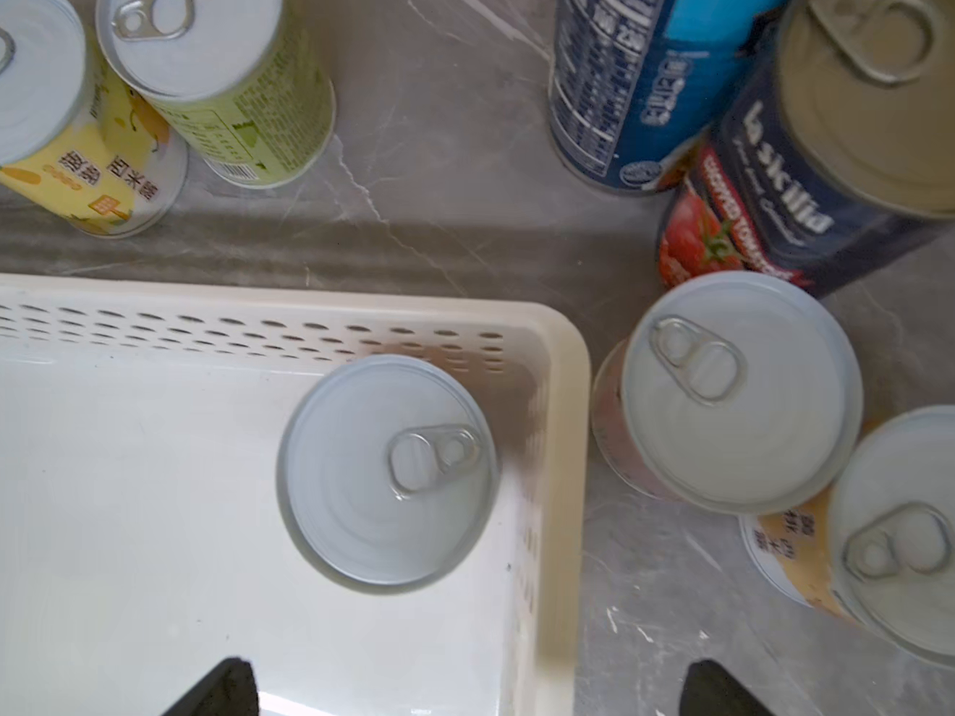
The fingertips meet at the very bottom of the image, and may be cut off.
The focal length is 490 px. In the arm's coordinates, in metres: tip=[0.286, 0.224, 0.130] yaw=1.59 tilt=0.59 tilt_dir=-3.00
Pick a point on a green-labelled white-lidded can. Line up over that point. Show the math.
Green-labelled white-lidded can: at (201, 35)
Going straight down, the gripper lands at: (486, 566)
Error right in the image ≈ -0.109 m
Error up in the image ≈ 0.195 m
Image right, in the arm's axes = (cos(yaw), sin(yaw)) = (cos(1.59), sin(1.59)) = (-0.019, 1.000)
Image up, in the arm's axes = (-sin(yaw), cos(yaw)) = (-1.000, -0.019)
Move = error right * image right + error up * image up = -0.109 * (-0.019, 1.000) + 0.195 * (-1.000, -0.019) = (-0.193, -0.113) m
New position = tip + move = (0.286, 0.224) + (-0.193, -0.113) = (0.093, 0.111) m
Length of the move = sqrt((-0.193)^2 + (-0.113)^2) = 0.224 m
Lined up before moving (within 0.02 m)? 0.224 >= 0.02, so no
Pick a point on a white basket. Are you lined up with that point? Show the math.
White basket: at (51, 551)
Going straight down, the gripper lands at: (486, 566)
Error right in the image ≈ -0.209 m
Error up in the image ≈ 0.002 m
Image right, in the arm's axes = (cos(yaw), sin(yaw)) = (cos(1.59), sin(1.59)) = (-0.019, 1.000)
Image up, in the arm's axes = (-sin(yaw), cos(yaw)) = (-1.000, -0.019)
Move = error right * image right + error up * image up = -0.209 * (-0.019, 1.000) + 0.002 * (-1.000, -0.019) = (0.002, -0.209) m
New position = tip + move = (0.286, 0.224) + (0.002, -0.209) = (0.288, 0.015) m
Length of the move = sqrt(0.002^2 + (-0.209)^2) = 0.209 m
Lined up (within 0.02 m)? 0.209 >= 0.02, so no
